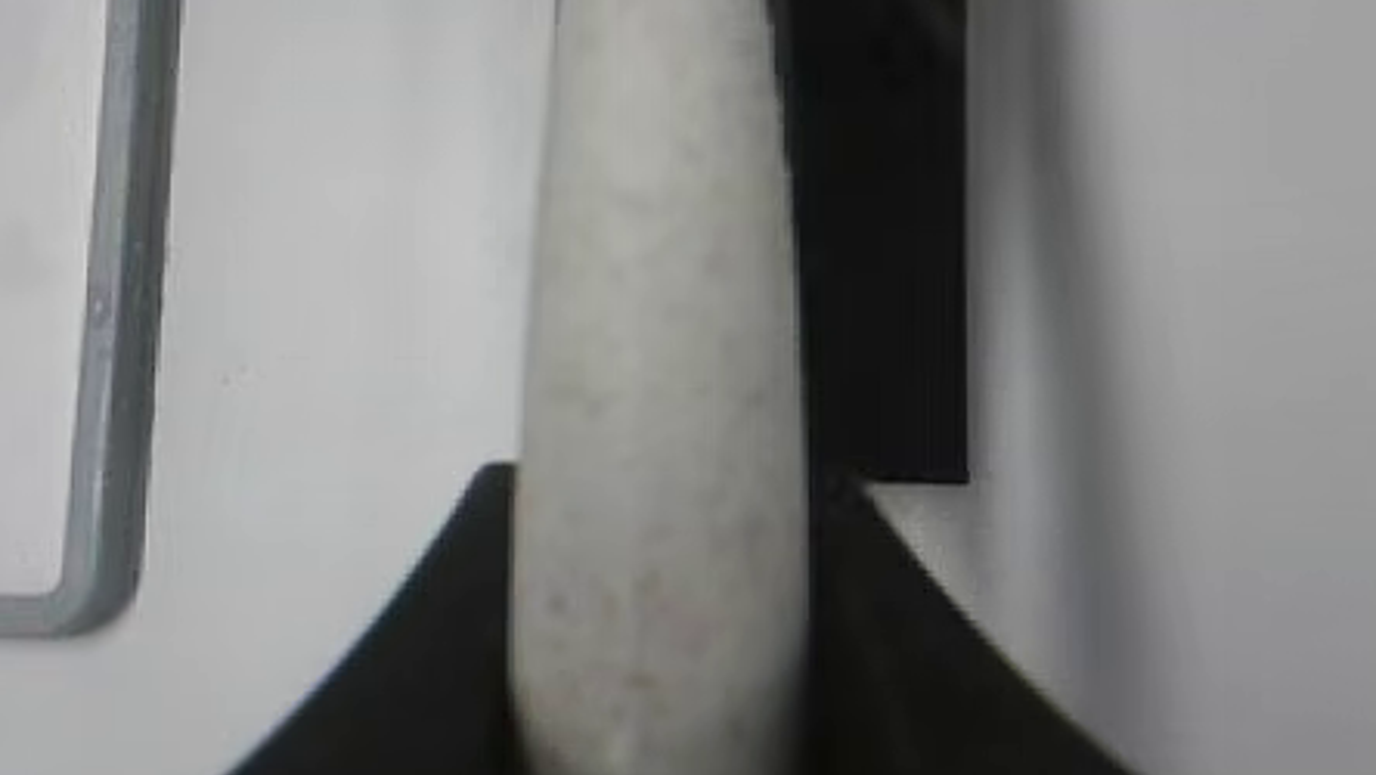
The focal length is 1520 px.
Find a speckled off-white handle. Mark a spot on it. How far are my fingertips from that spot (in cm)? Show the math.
Where the fingertips would meet: at (667, 582), depth ~ 12.1 cm
Speckled off-white handle: at (658, 587), depth ~ 8.7 cm
Ahead = object depth - fingertip depth = 8.7 - 12.1 = -3.4 cm
Right of the fingertips ~ 0.0 cm
Down from the fingertips ~ -0.7 cm
Straight-line distance = sqrt(ahead**2 + right**2 + down**2) = sqrt((-3.4)**2 + 0.0**2 + (-0.7)**2) = 3.5 cm
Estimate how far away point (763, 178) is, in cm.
10.2
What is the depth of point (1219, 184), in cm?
28.0
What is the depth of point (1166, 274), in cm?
27.8
